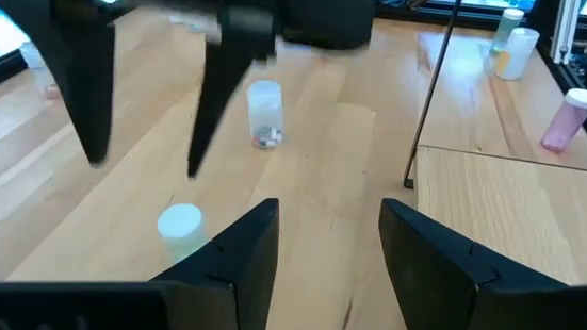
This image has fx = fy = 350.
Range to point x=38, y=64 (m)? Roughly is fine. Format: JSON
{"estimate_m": 0.40}
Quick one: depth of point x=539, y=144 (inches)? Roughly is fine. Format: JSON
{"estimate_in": 14}
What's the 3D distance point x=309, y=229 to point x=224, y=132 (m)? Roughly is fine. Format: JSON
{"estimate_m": 0.16}
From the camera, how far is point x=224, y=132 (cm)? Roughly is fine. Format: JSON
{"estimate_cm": 38}
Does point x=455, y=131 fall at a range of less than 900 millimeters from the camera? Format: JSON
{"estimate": true}
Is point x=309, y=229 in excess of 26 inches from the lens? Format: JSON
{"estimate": false}
